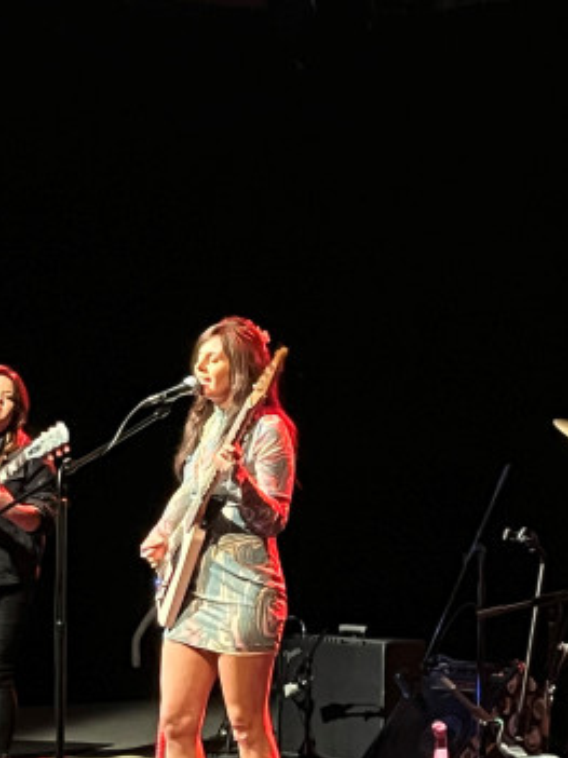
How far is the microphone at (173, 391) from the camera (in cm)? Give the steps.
Opposite edges: (142, 402), (197, 384)
True size parallel to the image plane ≈ 15.6 cm
Apparent size = √((197 - 142)² + (402 - 384)²) = 58 px
Focal length ≈ 1960 px
Distance from the camera = focal length × true size / apparent size = 1960 × 15.6 / 58 = 527.2 cm
